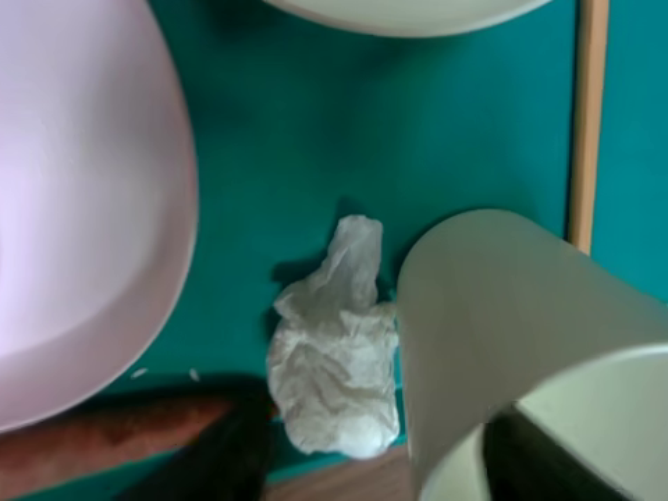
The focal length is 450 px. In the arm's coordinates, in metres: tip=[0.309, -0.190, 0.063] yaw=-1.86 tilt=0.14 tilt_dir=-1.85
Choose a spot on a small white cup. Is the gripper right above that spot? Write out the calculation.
Small white cup: at (586, 363)
Where the gripper would land: (352, 281)
Offset right in the picture ≈ 0.033 m
Offset up in the picture ≈ 0.023 m (measured parallel to the ground, though from here the point appears below the landing spot)
Picture right, in the arm's axes = (cos(yaw), sin(yaw)) = (cos(-1.86), sin(-1.86)) = (-0.285, -0.958)
Picture up, in the arm's axes = (-sin(yaw), cos(yaw)) = (0.958, -0.285)
Move = offset right × picture right + offset up × picture up = 0.033 × (-0.285, -0.958) + 0.023 × (0.958, -0.285) = (0.013, -0.038) m
Target = tip + move = (0.309, -0.190) + (0.013, -0.038) = (0.322, -0.228) m
Length of the move = √(0.013² + (-0.038)²) = 0.040 m
Lined up (within 0.02 m)? 0.040 ≥ 0.02, so no
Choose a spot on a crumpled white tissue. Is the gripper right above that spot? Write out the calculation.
Crumpled white tissue: at (337, 354)
Where the gripper would land: (352, 281)
Offset right in the picture ≈ -0.006 m
Offset up in the picture ≈ -0.024 m
Picture right, in the arm's axes = (cos(yaw), sin(yaw)) = (cos(-1.86), sin(-1.86)) = (-0.285, -0.958)
Picture up, in the arm's axes = (-sin(yaw), cos(yaw)) = (0.958, -0.285)
Move = offset right × picture right + offset up × picture up = -0.006 × (-0.285, -0.958) + (-0.024) × (0.958, -0.285) = (-0.021, 0.013) m
Target = tip + move = (0.309, -0.190) + (-0.021, 0.013) = (0.288, -0.177) m
Length of the move = √((-0.021)² + 0.013²) = 0.025 m
Lined up (within 0.02 m)? 0.025 ≥ 0.02, so no
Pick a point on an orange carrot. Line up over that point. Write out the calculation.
Orange carrot: at (59, 446)
Where the gripper would land: (352, 281)
Offset right in the picture ≈ -0.101 m
Offset up in the picture ≈ -0.055 m
Picture right, in the arm's axes = (cos(yaw), sin(yaw)) = (cos(-1.86), sin(-1.86)) = (-0.285, -0.958)
Picture up, in the arm's axes = (-sin(yaw), cos(yaw)) = (0.958, -0.285)
Move = offset right × picture right + offset up × picture up = -0.101 × (-0.285, -0.958) + (-0.055) × (0.958, -0.285) = (-0.024, 0.112) m
Target = tip + move = (0.309, -0.190) + (-0.024, 0.112) = (0.285, -0.078) m
Length of the move = √((-0.024)² + 0.112²) = 0.115 m
Already lined up (within 0.02 m)? 0.115 ≥ 0.02, so no
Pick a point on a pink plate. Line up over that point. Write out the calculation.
Pink plate: at (45, 209)
Where the gripper would land: (352, 281)
Offset right in the picture ≈ -0.089 m
Offset up in the picture ≈ 0.026 m
Picture right, in the arm's axes = (cos(yaw), sin(yaw)) = (cos(-1.86), sin(-1.86)) = (-0.285, -0.958)
Picture up, in the arm's axes = (-sin(yaw), cos(yaw)) = (0.958, -0.285)
Move = offset right × picture right + offset up × picture up = -0.089 × (-0.285, -0.958) + 0.026 × (0.958, -0.285) = (0.050, 0.078) m
Target = tip + move = (0.309, -0.190) + (0.050, 0.078) = (0.359, -0.112) m
Length of the move = √(0.050² + 0.078²) = 0.093 m
Already lined up (within 0.02 m)? 0.093 ≥ 0.02, so no
